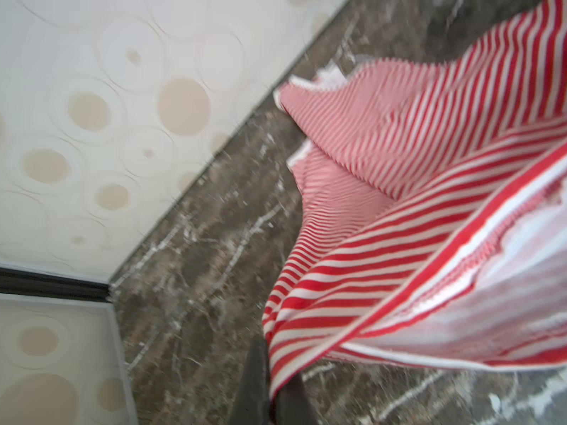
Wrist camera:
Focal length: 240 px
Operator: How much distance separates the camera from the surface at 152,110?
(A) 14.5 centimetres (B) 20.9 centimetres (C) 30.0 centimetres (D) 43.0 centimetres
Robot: D
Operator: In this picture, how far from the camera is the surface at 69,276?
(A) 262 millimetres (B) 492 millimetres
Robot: B
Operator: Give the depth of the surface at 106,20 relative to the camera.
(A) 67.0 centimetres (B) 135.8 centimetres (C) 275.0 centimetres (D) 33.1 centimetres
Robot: D
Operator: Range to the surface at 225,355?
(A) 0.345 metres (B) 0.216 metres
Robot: A
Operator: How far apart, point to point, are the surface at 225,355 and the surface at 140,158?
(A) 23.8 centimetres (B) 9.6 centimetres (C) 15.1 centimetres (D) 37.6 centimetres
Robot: D
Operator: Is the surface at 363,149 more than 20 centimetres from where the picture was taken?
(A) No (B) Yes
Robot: B
